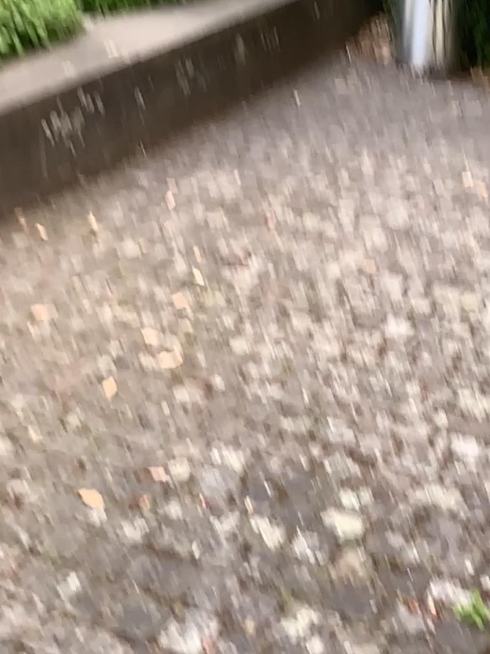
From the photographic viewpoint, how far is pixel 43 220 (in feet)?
12.4

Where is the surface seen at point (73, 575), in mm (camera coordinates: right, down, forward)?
(-325, 474, 2176)

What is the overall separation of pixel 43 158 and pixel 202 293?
1.07 meters

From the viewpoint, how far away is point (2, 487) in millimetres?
2426

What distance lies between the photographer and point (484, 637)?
2024 millimetres

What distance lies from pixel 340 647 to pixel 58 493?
2.41ft

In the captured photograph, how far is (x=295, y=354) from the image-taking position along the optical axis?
2974 millimetres

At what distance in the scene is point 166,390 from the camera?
110 inches

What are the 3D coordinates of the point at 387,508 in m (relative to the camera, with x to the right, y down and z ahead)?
(0.31, 0.39, 2.36)

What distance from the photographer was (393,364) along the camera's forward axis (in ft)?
9.59

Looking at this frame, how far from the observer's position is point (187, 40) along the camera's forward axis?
449 centimetres

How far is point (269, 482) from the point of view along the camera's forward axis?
245 centimetres

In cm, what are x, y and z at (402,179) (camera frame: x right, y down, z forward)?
(62, -57, 421)

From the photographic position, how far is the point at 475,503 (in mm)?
2381
